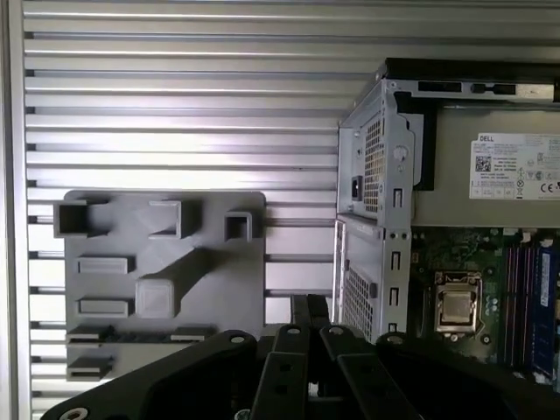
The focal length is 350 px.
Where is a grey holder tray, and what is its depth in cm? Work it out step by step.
Pixel: (205, 275)
Edge pixels: (66, 285), (263, 285)
Apparent span = 263 - 66 = 197 px
True span ≈ 21.5 cm
Depth = focal length · true span / apparent span = 350 · 21.5 / 197 = 38.2 cm
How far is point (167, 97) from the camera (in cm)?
37.1
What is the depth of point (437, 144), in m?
0.220
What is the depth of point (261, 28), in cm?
36.5
